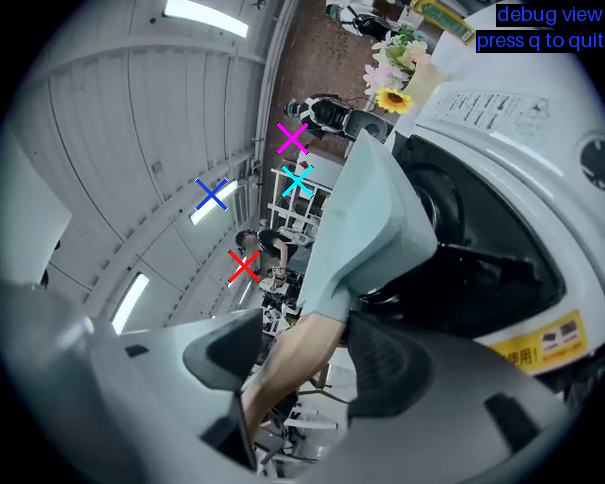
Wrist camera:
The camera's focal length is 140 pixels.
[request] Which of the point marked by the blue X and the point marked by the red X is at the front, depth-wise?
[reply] the point marked by the blue X
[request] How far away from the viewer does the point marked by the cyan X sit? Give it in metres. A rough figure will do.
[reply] 2.9 m
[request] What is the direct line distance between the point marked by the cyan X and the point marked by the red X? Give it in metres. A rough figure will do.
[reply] 3.6 m
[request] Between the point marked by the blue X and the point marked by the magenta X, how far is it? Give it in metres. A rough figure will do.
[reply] 2.2 m
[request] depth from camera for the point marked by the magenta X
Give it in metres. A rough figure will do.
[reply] 2.8 m
